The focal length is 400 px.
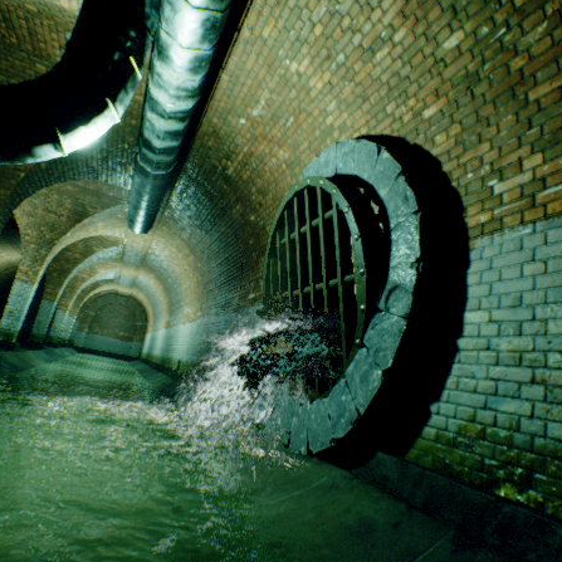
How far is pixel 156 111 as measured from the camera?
191 inches

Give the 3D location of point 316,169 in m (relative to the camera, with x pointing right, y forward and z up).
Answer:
(0.44, 4.96, 1.40)

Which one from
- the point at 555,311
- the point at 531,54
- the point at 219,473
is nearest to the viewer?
the point at 555,311

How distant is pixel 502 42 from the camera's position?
2795 mm

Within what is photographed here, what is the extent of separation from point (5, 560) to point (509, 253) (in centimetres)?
336

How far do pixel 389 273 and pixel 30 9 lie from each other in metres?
5.34

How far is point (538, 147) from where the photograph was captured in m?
2.58

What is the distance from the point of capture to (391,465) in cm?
305

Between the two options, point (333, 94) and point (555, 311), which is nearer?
point (555, 311)

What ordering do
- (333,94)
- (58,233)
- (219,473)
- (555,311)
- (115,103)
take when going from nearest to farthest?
1. (555,311)
2. (115,103)
3. (219,473)
4. (333,94)
5. (58,233)

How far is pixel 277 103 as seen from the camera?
526cm

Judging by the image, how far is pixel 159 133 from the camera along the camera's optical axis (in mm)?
5289

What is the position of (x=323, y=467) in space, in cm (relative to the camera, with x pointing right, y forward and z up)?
(38, 360, -163)

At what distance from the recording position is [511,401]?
2.40 meters

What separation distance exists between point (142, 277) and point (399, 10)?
1980 centimetres

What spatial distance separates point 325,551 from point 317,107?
4377 millimetres

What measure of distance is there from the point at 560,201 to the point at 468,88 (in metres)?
1.28

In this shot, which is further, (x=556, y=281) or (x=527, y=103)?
(x=527, y=103)

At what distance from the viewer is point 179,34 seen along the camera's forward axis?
358cm

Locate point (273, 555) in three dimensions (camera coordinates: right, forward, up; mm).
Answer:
(-41, 2374, -1572)

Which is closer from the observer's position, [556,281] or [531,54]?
[556,281]

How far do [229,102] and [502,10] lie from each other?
391 centimetres

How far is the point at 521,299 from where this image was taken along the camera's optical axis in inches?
98.2
